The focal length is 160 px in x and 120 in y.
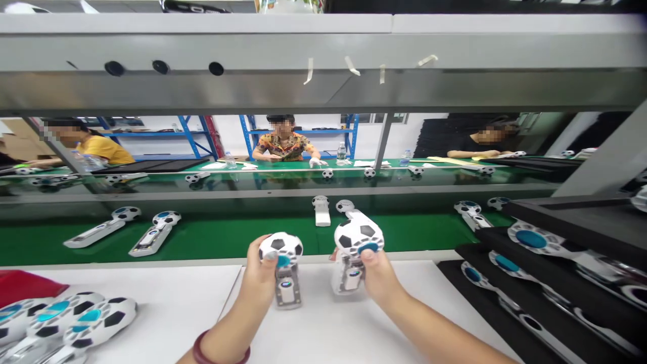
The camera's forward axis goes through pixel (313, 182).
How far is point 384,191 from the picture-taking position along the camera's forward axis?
3.206 ft

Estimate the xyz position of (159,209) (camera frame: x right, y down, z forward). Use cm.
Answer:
(-96.2, 22.0, 99.4)

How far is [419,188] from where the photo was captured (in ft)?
2.48

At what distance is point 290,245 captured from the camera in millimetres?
225

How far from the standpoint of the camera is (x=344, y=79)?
1.01 meters

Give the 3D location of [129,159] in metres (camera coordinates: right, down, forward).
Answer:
(-1.812, -0.301, 1.564)

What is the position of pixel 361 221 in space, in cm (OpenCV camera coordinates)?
(6.4, 6.8, 21.2)

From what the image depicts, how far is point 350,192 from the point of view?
3.783ft

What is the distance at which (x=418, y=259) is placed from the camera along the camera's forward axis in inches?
14.20

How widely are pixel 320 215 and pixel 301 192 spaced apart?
87.3cm

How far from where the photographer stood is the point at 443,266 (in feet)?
1.11

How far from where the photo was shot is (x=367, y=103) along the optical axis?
1020mm

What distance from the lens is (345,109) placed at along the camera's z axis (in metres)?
1.22
